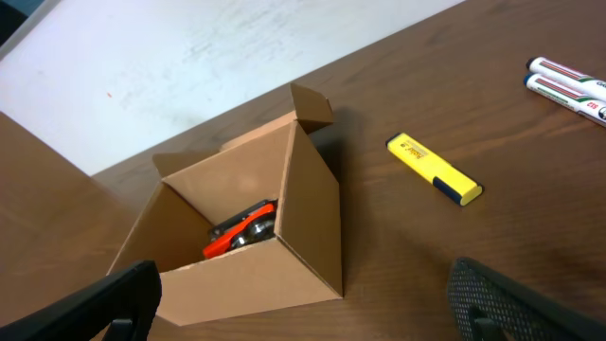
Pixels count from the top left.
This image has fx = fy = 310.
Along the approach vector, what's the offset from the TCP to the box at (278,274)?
About 106 millimetres.

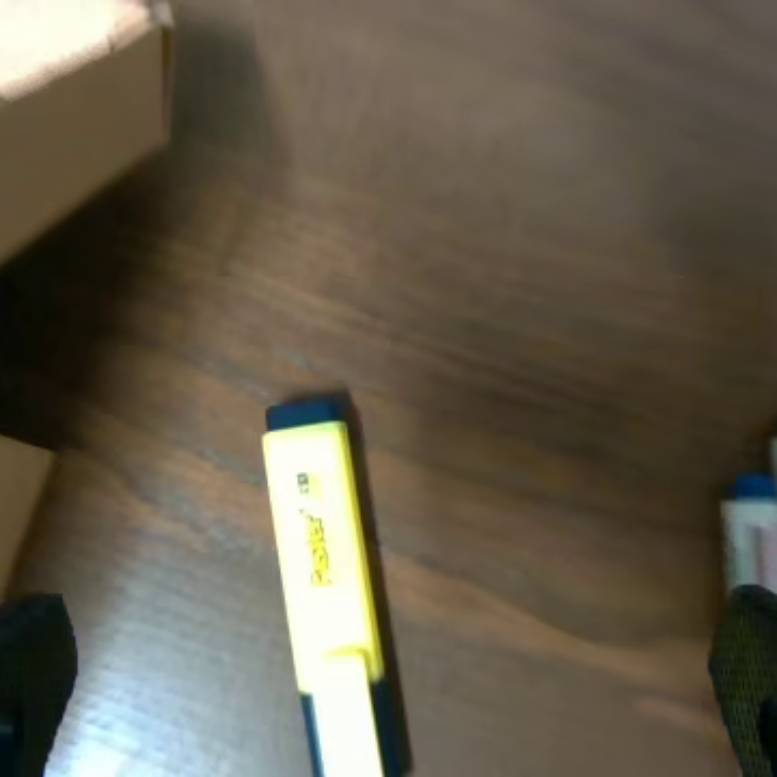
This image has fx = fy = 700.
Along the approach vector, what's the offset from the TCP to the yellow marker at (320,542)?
About 98 millimetres.

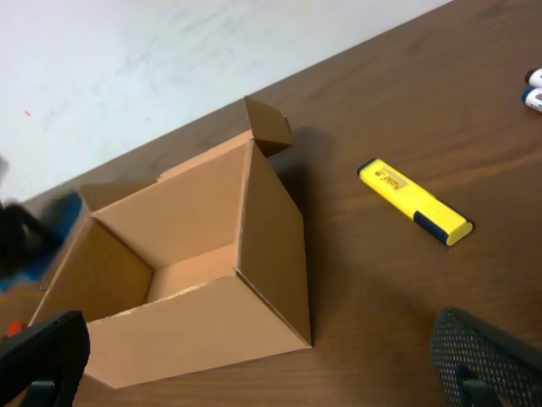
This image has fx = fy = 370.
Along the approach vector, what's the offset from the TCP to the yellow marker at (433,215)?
About 162 millimetres.

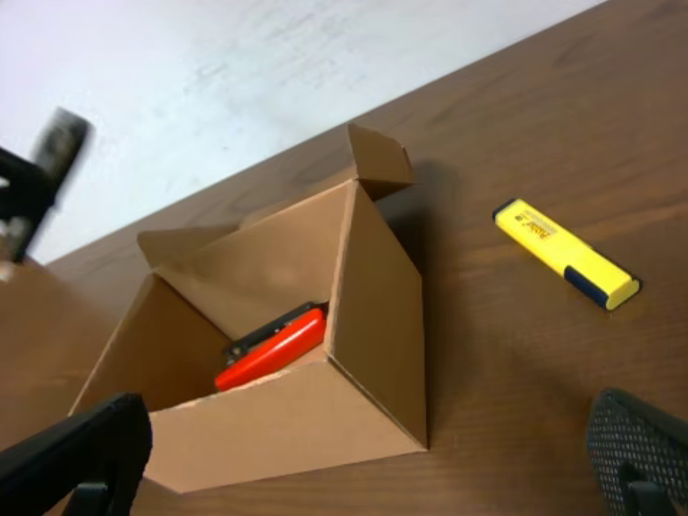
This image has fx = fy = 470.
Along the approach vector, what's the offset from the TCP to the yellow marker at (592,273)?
About 160 millimetres.

